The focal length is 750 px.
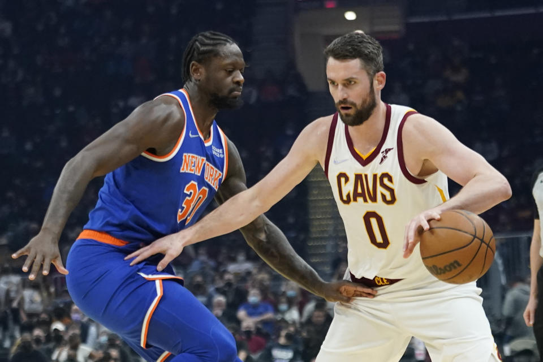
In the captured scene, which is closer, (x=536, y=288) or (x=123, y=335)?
(x=123, y=335)

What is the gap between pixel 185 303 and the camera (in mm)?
3637

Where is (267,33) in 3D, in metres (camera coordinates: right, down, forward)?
(-0.09, -3.78, 19.23)

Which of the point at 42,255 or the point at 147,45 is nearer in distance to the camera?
the point at 42,255

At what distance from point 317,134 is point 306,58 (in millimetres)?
15344

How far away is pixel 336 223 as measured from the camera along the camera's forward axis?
556 inches

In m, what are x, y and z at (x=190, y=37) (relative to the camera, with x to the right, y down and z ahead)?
(-2.12, -3.74, 19.55)

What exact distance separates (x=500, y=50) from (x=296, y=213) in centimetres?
713

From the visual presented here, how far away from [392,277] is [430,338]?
0.35 m

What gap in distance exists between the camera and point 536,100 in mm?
16844

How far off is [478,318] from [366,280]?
2.09 feet

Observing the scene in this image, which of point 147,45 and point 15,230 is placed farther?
point 147,45

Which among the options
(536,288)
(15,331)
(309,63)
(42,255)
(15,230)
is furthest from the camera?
(309,63)

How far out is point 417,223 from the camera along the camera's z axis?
2902mm

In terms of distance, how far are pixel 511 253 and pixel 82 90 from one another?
11.8 meters

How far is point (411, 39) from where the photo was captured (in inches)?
738

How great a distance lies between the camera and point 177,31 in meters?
19.6

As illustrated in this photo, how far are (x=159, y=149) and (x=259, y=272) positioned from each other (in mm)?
8007

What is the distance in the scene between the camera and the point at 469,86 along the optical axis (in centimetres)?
1734

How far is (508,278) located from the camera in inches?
409

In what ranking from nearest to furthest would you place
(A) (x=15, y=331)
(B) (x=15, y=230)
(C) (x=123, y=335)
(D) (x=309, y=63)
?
(C) (x=123, y=335) → (A) (x=15, y=331) → (B) (x=15, y=230) → (D) (x=309, y=63)

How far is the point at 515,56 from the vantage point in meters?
18.0

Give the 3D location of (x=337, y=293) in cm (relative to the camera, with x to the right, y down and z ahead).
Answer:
(35, 60, 399)
